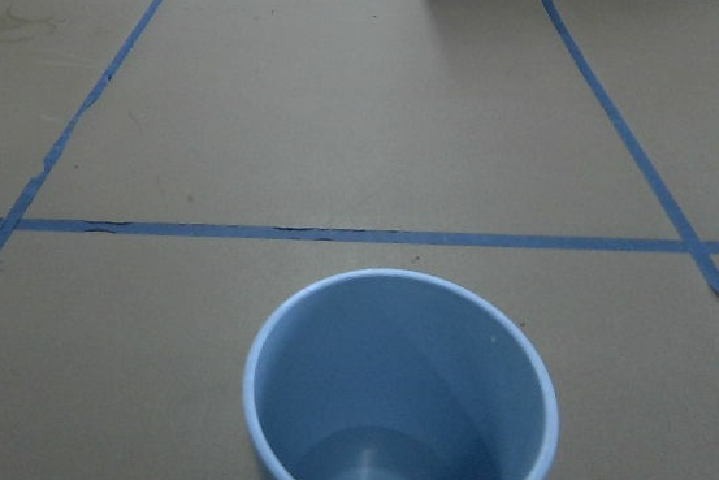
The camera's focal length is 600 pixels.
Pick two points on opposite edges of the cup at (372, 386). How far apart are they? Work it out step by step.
Actual size ≈ 7.9 cm
Endpoints: (243, 386), (551, 386)
Size in pixels = 551 − 243 = 308 px
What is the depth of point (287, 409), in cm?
20.0
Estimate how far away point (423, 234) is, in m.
0.349
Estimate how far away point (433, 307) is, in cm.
18.3
